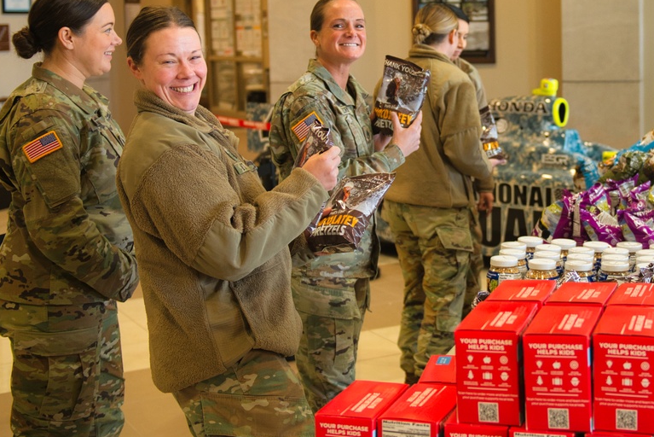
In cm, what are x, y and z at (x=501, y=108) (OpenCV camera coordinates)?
(118, -74, 636)

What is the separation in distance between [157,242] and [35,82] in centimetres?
105

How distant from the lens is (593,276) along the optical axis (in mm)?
2390

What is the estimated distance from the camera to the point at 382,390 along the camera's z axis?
2.01 m

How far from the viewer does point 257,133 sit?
8502 mm

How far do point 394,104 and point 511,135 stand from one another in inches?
127

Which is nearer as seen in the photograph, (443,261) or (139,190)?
(139,190)

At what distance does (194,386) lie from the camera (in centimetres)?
221

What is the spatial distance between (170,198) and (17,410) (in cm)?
131

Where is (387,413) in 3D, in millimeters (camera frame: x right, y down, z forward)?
(118, 380, 1846)

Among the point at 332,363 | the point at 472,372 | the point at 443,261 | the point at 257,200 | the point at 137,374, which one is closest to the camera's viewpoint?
the point at 472,372

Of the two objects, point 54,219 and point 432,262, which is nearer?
point 54,219

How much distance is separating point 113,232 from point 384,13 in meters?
7.32

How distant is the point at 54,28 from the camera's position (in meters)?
2.88

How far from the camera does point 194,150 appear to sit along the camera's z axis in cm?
207

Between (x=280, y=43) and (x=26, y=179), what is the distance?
282 inches

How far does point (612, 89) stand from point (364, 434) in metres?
7.50

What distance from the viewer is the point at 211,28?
1640 cm

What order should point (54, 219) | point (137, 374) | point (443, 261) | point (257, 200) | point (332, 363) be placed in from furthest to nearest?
point (137, 374) → point (443, 261) → point (332, 363) → point (54, 219) → point (257, 200)

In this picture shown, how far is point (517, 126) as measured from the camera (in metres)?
6.31

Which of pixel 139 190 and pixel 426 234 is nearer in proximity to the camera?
pixel 139 190

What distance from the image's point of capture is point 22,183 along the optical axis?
2805 mm

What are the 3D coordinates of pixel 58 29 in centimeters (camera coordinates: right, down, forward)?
(-81, -57, 288)
